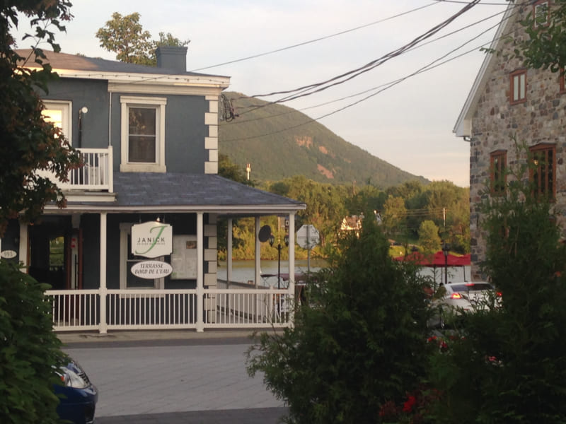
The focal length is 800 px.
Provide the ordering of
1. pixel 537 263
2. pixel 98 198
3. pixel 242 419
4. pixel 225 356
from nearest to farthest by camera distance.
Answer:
pixel 537 263 → pixel 242 419 → pixel 225 356 → pixel 98 198

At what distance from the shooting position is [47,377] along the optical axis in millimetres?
5031

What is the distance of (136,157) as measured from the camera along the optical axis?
20406 mm

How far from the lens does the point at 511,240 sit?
16.0 feet

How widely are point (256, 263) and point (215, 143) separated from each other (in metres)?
3.60

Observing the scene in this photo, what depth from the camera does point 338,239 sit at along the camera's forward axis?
652 centimetres

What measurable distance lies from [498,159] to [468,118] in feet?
8.20

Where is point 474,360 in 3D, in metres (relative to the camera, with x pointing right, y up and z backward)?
(1.13, -0.88, -4.71)

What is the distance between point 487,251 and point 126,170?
1606 centimetres

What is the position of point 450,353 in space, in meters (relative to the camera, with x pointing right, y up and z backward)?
(1.02, -0.86, -4.88)

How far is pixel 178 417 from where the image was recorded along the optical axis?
930cm

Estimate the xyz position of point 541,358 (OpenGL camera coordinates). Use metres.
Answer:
(1.47, -0.84, -4.55)

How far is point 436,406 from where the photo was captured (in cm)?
478

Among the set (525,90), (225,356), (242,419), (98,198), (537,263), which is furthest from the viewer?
(525,90)

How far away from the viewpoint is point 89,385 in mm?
7883

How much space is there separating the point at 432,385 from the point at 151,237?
13528mm

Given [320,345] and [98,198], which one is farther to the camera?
[98,198]

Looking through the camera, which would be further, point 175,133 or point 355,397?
point 175,133

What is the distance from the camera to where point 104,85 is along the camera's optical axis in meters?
19.8

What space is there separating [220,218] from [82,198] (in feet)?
18.8

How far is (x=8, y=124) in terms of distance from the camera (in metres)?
6.14

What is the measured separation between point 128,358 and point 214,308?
4989 mm

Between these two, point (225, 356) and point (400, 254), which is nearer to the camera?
point (400, 254)
